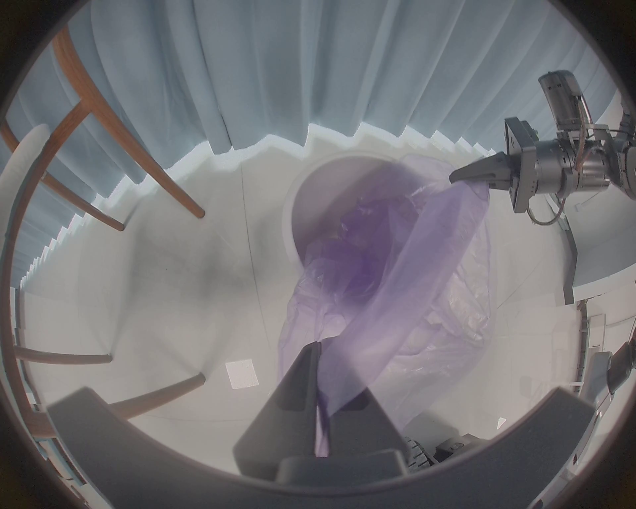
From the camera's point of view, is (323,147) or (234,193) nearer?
(234,193)

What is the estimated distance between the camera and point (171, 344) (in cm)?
31.1

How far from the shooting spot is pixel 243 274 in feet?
1.266

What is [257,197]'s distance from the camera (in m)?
0.446

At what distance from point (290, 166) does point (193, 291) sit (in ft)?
1.439

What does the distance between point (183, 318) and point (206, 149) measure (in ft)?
1.802

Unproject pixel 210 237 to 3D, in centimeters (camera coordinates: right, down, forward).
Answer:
(-27.7, -4.4, 40.1)

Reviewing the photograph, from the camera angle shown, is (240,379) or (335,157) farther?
(240,379)

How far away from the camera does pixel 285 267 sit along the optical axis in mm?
402

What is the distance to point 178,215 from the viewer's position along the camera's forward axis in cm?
40.7

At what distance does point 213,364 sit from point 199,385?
59 mm

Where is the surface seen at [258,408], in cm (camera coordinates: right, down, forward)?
(-13.2, 34.3, 29.1)

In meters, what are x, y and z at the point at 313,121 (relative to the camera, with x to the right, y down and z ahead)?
(-0.013, -0.457, 0.499)

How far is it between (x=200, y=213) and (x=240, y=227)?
12.3cm

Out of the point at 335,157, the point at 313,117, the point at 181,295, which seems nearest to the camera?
the point at 335,157

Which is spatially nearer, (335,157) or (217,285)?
(335,157)

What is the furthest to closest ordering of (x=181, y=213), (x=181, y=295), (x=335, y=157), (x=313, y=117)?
1. (x=313, y=117)
2. (x=181, y=213)
3. (x=181, y=295)
4. (x=335, y=157)

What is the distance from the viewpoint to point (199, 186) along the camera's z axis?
43.9 cm

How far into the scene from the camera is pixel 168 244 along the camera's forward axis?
0.382 m

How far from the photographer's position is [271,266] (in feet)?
1.308

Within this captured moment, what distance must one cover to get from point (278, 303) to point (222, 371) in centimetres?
21.0

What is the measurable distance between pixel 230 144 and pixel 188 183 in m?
0.178

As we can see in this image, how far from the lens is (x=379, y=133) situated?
1.898 ft
